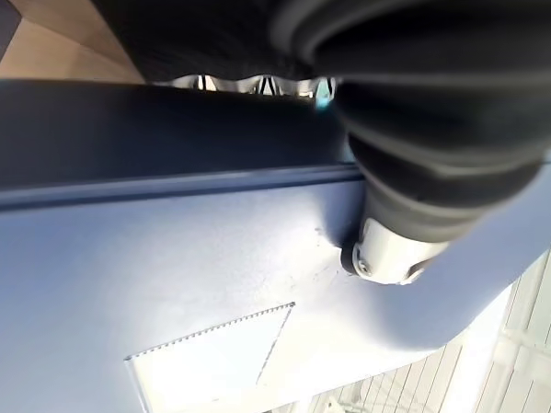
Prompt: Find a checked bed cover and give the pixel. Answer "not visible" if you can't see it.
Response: not visible

